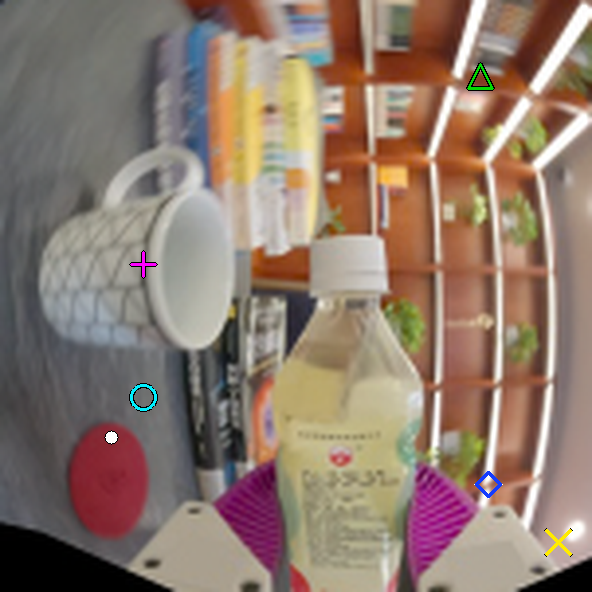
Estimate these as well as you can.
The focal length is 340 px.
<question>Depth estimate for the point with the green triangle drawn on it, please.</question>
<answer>129 cm</answer>
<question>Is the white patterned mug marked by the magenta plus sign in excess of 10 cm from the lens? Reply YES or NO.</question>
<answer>YES</answer>
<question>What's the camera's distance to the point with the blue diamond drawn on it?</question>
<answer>198 cm</answer>
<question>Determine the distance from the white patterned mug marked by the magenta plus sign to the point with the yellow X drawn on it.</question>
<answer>311 cm</answer>
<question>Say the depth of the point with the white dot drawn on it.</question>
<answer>20 cm</answer>
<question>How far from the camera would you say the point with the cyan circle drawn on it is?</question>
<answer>25 cm</answer>
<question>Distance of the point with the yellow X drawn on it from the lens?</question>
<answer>148 cm</answer>
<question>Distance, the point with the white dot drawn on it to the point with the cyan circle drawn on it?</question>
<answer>5 cm</answer>
